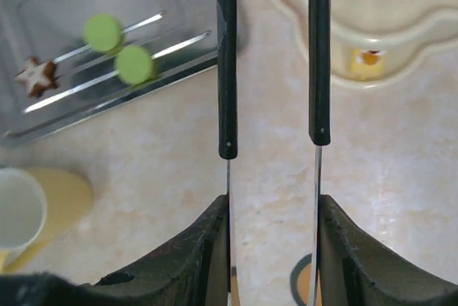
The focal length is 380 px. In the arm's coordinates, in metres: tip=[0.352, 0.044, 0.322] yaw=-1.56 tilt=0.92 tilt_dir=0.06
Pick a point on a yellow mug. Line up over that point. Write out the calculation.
Yellow mug: at (28, 201)
Where the gripper would land: (300, 178)
Offset right in the picture ≈ -0.291 m
Offset up in the picture ≈ -0.023 m
Picture right, in the arm's axes = (cos(yaw), sin(yaw)) = (cos(-1.56), sin(-1.56)) = (0.011, -1.000)
Picture up, in the arm's axes = (-sin(yaw), cos(yaw)) = (1.000, 0.011)
Move = offset right × picture right + offset up × picture up = -0.291 × (0.011, -1.000) + (-0.023) × (1.000, 0.011) = (-0.026, 0.291) m
Target = tip + move = (0.352, 0.044) + (-0.026, 0.291) = (0.326, 0.335) m
Length of the move = √((-0.026)² + 0.291²) = 0.292 m
Lined up before moving (within 0.02 m)? 0.292 ≥ 0.02, so no
